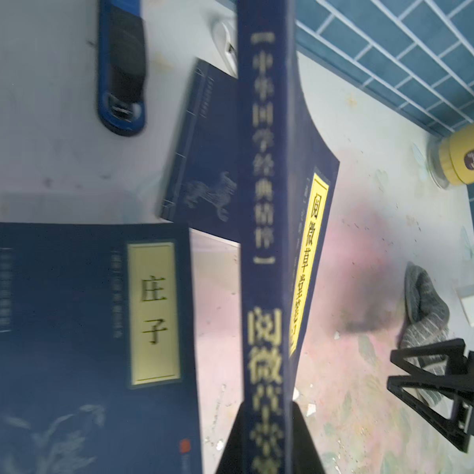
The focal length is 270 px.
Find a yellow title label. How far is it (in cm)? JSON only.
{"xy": [155, 344], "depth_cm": 18.2}
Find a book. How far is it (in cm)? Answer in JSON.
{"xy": [78, 392], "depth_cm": 16.4}
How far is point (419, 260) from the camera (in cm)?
51.0
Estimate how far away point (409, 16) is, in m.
0.399
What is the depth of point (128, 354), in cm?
17.6
